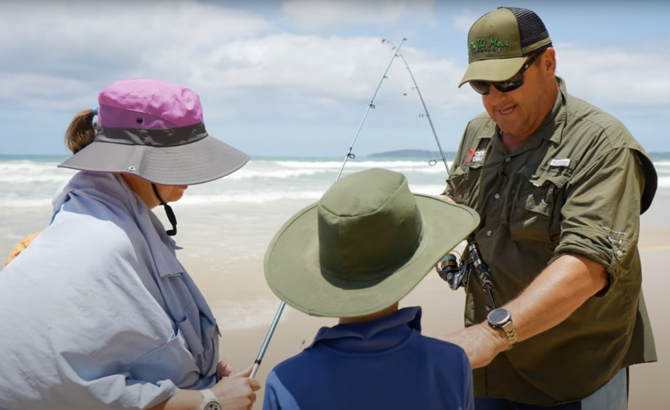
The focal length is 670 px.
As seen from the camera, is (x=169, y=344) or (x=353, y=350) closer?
(x=353, y=350)

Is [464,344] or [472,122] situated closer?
[464,344]

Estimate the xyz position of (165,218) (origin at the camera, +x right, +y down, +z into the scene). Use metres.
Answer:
(-2.74, 0.22, 10.82)

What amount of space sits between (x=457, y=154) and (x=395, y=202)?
142 centimetres

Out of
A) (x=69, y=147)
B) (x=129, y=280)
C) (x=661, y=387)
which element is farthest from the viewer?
(x=661, y=387)

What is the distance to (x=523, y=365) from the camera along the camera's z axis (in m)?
2.29

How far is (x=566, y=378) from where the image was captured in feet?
7.25

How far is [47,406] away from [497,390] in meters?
1.49

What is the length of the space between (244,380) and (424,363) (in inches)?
28.2

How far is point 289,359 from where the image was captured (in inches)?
54.4

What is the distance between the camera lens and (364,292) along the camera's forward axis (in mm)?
1363

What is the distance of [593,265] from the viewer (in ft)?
6.31

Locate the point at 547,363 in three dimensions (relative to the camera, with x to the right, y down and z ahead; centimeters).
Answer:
(72, 53, 226)

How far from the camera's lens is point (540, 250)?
2.20m

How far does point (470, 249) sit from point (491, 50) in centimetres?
71

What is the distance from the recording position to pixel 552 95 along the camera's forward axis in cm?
228

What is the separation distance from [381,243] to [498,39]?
1119 mm

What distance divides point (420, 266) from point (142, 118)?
2.97 ft

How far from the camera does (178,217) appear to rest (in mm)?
11156

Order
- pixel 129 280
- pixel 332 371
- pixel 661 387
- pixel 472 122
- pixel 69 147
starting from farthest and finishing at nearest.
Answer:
pixel 661 387 → pixel 472 122 → pixel 69 147 → pixel 129 280 → pixel 332 371

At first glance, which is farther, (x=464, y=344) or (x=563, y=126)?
(x=563, y=126)

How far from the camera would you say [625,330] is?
86.0 inches

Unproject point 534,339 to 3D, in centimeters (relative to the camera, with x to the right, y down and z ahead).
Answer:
(67, 45, 225)
